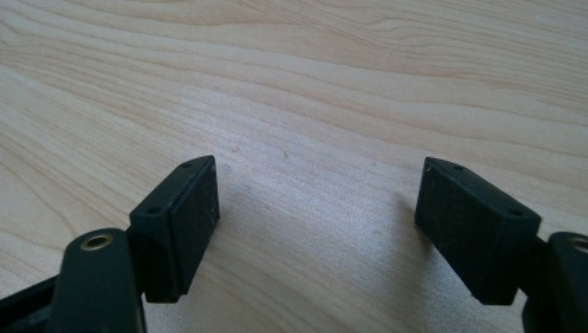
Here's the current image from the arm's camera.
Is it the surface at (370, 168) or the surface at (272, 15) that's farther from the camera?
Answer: the surface at (272, 15)
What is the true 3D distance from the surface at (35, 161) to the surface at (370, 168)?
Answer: 128mm
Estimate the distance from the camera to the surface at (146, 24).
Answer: 151mm
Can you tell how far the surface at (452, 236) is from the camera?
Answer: 74mm
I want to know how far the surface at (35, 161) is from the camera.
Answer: 115mm
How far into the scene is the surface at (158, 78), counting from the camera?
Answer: 134mm
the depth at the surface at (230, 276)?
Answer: 95mm
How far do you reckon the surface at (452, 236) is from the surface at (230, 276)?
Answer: 65mm
